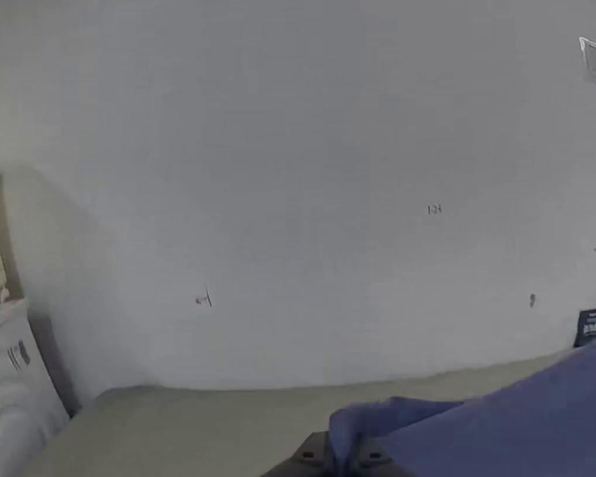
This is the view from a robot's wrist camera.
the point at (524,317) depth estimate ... 32.8 inches
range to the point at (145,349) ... 37.1 inches
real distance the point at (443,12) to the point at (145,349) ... 51.3 inches
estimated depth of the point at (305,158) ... 32.5 inches
